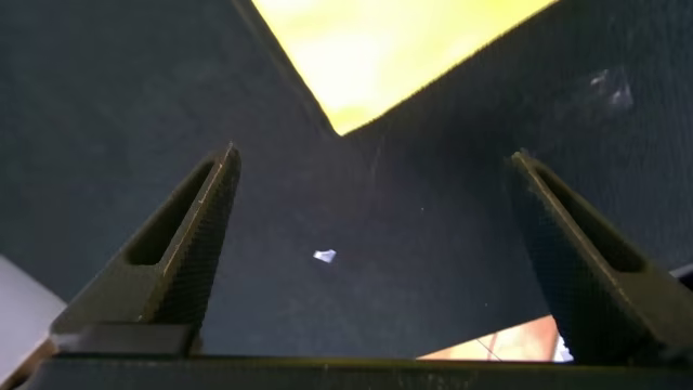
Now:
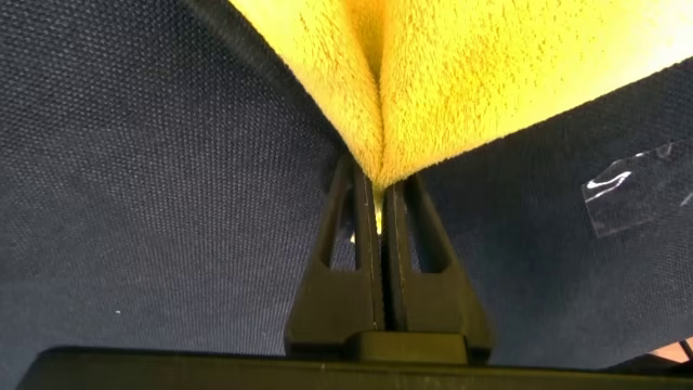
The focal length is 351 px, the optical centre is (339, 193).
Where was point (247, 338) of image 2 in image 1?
[272, 244]
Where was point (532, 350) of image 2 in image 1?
[495, 271]
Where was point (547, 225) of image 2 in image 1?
[485, 144]
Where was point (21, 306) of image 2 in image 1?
[126, 198]
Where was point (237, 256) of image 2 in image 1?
[271, 163]
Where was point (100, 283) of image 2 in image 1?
[179, 181]
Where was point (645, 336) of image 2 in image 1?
hidden
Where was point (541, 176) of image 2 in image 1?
[474, 102]
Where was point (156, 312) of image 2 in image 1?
hidden
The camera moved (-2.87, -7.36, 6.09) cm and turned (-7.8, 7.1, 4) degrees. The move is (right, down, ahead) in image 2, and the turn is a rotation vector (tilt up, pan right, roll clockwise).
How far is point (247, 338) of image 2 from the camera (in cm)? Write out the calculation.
Same point in image 1: (272, 244)
Lens distortion: small
With the camera's turn undone = (272, 244) rotated by (7.8, -7.1, -4) degrees = (229, 203)
Shift in y = 203 − 338 = -135 px
Pixels from centre = 203 − 193 = 10 px
Depth = (focal length × move down − pixels from centre × move ahead) / shift = (351 × (-7.36) − 10 × 6.09) / (-135) = (-2583.36 − 60.9) / (-135) = -2644.26 / (-135) = 19.6 cm
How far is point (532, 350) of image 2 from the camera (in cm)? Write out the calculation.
Same point in image 1: (495, 271)
Lens distortion: small
With the camera's turn undone = (495, 271) rotated by (7.8, -7.1, -4) degrees = (446, 211)
Shift in y = 211 − 350 = -139 px
Pixels from centre = 211 − 193 = 18 px
Depth = (focal length × move down − pixels from centre × move ahead) / shift = (351 × (-7.36) − 18 × 6.09) / (-139) = (-2583.36 − 109.62) / (-139) = -2692.98 / (-139) = 19.4 cm
